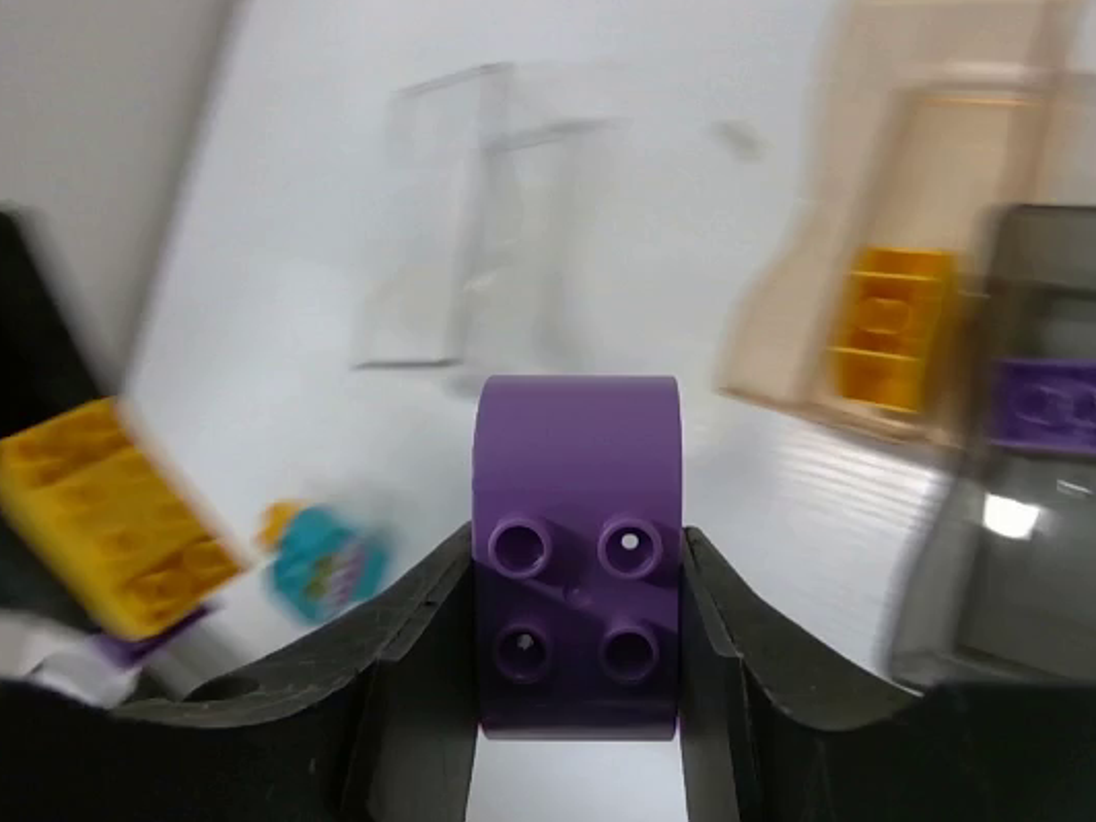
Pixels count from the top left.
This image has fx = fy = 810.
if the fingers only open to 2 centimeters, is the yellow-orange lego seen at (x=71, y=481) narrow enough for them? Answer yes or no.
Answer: No.
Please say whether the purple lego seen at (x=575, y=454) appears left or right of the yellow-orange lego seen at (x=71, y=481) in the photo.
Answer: right
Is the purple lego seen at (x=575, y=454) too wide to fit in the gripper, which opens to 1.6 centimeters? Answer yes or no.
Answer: Yes.
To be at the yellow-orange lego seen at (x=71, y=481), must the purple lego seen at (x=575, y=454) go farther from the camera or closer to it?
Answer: farther
